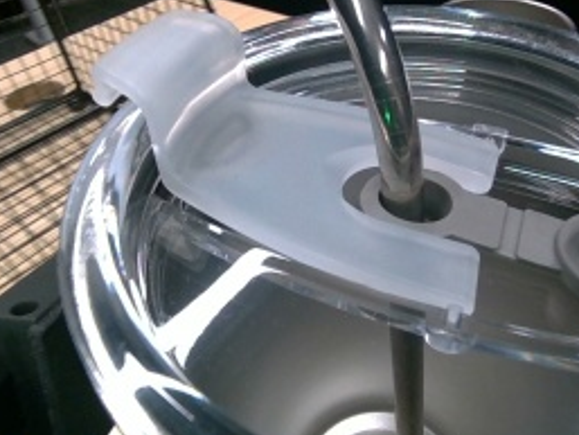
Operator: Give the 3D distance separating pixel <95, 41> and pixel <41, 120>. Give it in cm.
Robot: ~15.6 centimetres
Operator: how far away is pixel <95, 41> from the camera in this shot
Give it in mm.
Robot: The camera is 542 millimetres from pixel <95, 41>.
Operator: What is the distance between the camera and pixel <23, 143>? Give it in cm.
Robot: Roughly 39.6 centimetres.
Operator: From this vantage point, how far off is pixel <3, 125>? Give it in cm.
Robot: It's roughly 42.5 centimetres from the lens.
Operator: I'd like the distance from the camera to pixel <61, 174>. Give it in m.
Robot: Maybe 0.373 metres.
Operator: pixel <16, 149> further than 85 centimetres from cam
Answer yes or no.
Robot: no
